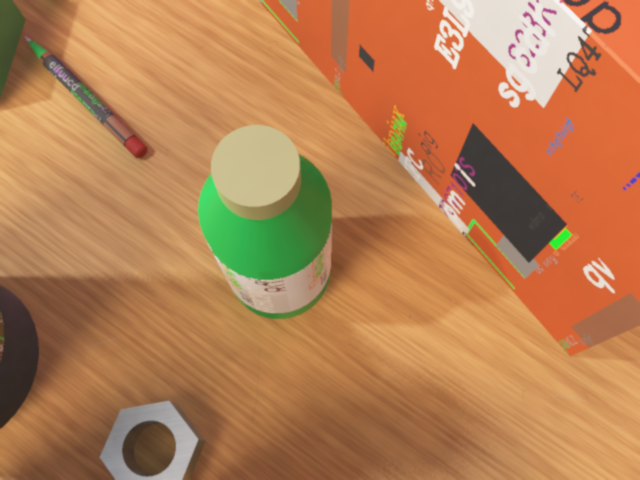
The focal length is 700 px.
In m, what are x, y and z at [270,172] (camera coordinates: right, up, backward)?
(-0.017, 0.023, -0.233)

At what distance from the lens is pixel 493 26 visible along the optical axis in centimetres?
22.7

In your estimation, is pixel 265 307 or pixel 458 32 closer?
pixel 458 32

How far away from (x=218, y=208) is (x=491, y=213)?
13.2 cm

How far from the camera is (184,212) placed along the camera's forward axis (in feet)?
1.208

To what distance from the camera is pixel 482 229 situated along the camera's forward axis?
33.7 centimetres

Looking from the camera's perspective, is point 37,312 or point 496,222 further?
point 37,312

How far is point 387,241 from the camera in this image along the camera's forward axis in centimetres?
36.2

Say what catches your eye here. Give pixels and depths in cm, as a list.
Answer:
- nut [132, 429]: 31.7 cm
- bottle [268, 222]: 24.6 cm

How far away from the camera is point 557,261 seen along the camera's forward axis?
11.46 inches

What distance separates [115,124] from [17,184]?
62 mm

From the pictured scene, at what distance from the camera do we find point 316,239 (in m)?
0.265

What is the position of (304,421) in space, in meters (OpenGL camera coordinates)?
(-0.007, -0.087, -0.335)

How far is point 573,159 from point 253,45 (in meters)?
0.223

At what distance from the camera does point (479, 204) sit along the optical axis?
0.322 m

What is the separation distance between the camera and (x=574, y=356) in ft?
1.126

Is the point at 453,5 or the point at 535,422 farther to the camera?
the point at 535,422

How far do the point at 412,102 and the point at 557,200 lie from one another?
0.086 m
